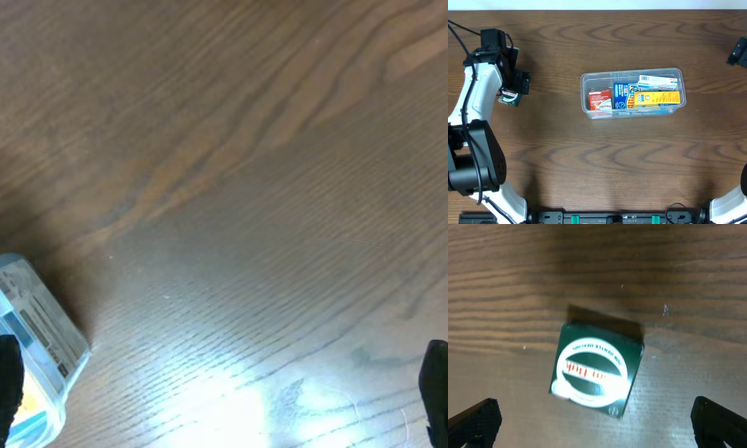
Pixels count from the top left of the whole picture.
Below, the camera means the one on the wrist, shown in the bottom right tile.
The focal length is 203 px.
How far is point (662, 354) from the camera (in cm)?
16.9
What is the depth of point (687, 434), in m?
0.177
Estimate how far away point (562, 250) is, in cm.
17.1
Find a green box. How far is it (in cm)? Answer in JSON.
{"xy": [597, 368], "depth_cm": 15.5}
